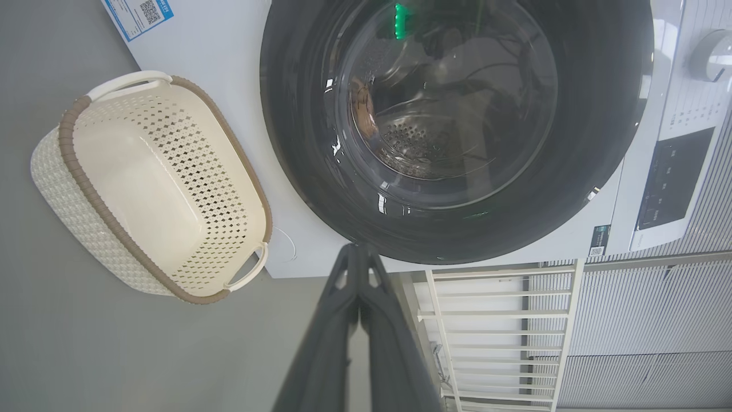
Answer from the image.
Need the closer of the point at x=278, y=342 and the door at x=297, y=143 to the camera. Answer in JSON.
=> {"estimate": "door at x=297, y=143"}
Tell me the distance from the viewpoint to the point at x=652, y=123. I need it in cm. Answer in JSON.
=> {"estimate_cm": 33.4}
Checking: how far is the point at x=517, y=81 from my camera right now in cm? Answer in JSON.
=> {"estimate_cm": 33.9}
Taking depth into account, what's the distance between the door at x=297, y=143 and the point at x=652, y=123 in cm? Answer in JSON.
=> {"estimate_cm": 46.0}
I want to know how far the point at x=160, y=190 is from the camera. I need it in cm. Answer in JSON.
=> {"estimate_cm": 44.8}
